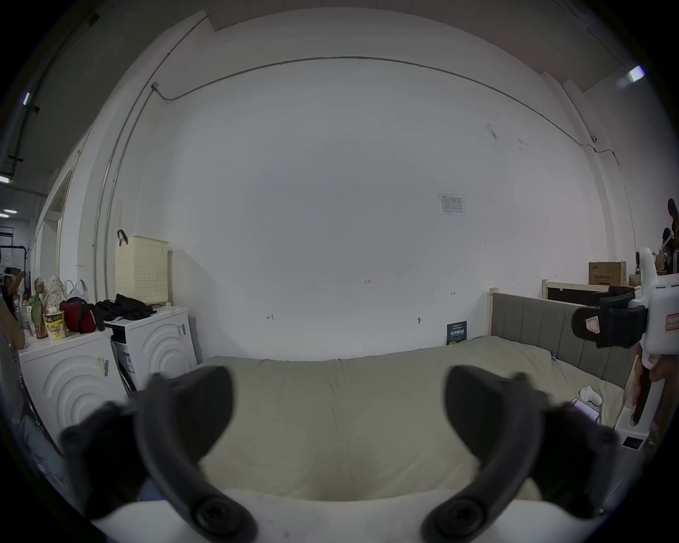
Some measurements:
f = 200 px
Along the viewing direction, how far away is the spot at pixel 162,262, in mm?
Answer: 1100 millimeters.
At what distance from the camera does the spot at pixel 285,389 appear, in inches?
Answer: 32.3 inches.
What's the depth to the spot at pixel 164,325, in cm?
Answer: 86.8 centimeters.
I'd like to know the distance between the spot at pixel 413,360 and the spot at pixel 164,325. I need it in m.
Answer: 1.489 meters.
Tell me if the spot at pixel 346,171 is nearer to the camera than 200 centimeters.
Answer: Yes.
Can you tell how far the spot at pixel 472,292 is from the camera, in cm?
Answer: 127.4 centimeters.
